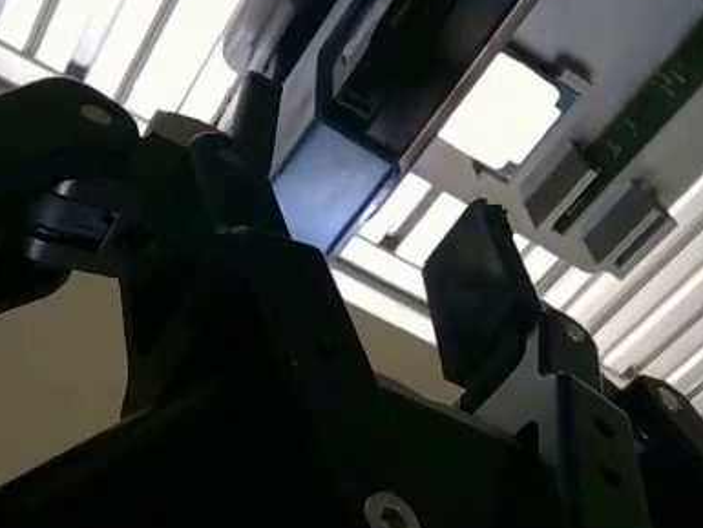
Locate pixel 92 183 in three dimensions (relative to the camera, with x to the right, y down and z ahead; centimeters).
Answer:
(-3.5, -1.1, 9.6)

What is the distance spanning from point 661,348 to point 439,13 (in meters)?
0.309

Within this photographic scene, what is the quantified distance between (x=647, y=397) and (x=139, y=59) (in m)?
0.244

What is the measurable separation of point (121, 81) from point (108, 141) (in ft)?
0.708

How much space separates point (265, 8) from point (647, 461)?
219mm

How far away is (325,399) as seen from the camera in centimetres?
7.6

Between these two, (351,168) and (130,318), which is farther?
(351,168)

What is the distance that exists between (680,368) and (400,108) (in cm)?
31.6

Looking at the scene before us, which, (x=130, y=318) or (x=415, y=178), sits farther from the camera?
(x=415, y=178)

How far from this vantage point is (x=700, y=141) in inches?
12.02

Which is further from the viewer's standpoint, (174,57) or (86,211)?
(174,57)

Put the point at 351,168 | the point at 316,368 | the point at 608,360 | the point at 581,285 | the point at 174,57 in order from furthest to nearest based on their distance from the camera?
the point at 608,360, the point at 581,285, the point at 174,57, the point at 351,168, the point at 316,368

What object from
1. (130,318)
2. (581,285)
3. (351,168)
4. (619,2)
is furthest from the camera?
(581,285)

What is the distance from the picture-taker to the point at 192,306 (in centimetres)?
9.6

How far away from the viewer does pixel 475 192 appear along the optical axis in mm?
318

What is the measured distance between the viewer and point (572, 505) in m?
0.082

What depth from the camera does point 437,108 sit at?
0.456 ft

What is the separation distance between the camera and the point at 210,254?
9.5 centimetres

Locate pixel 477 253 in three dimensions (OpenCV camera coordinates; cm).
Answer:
(2.5, -0.2, 14.3)

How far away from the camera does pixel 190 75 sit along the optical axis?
0.296m

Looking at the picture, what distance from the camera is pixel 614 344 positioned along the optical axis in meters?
0.384

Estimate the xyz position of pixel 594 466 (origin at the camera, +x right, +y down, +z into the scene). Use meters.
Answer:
(0.029, 0.024, 0.088)

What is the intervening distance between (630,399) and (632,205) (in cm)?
21.1
